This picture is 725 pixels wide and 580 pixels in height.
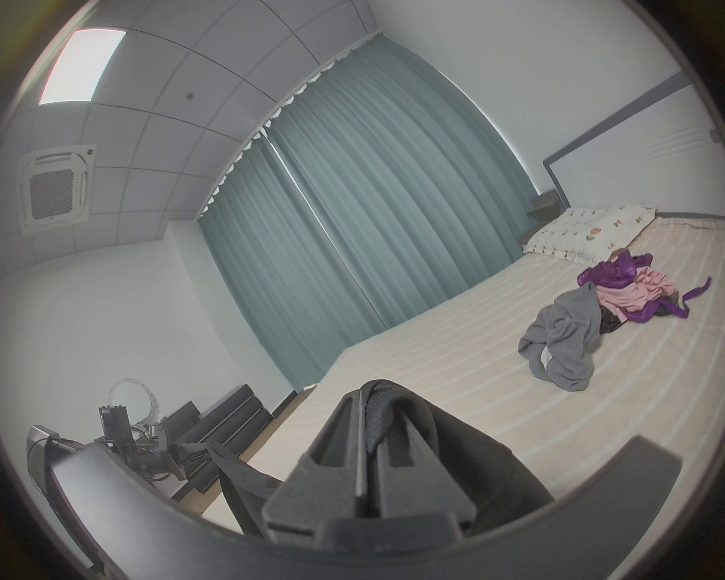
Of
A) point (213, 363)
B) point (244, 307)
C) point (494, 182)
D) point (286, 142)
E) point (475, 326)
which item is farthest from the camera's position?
point (244, 307)

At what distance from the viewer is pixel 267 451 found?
66.0cm

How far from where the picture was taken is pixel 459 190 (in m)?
1.315

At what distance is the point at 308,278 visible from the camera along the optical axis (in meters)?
1.886

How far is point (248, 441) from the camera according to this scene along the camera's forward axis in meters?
1.588

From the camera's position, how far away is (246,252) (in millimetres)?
2082

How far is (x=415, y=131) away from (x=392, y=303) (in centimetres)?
146.1

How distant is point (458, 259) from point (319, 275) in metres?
1.236

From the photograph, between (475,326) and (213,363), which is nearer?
(475,326)

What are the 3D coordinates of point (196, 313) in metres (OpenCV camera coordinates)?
(-2.006, 0.283, 1.931)

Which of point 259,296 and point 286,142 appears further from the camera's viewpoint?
point 259,296

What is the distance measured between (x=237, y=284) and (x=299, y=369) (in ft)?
4.397

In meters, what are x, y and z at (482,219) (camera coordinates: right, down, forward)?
(0.927, -0.545, 1.314)

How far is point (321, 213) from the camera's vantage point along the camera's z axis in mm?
1691

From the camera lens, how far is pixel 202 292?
200.8cm

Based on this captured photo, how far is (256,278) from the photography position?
2.117 meters

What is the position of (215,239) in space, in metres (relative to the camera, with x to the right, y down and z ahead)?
(-2.006, -0.697, 2.237)

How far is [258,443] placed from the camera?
62.23 inches

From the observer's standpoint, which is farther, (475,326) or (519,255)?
(519,255)

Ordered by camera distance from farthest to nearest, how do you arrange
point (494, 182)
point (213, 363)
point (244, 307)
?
point (244, 307) > point (213, 363) > point (494, 182)

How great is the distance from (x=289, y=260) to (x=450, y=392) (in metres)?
1.834

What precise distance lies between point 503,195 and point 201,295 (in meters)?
3.262

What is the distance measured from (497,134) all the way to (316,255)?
1.897 meters
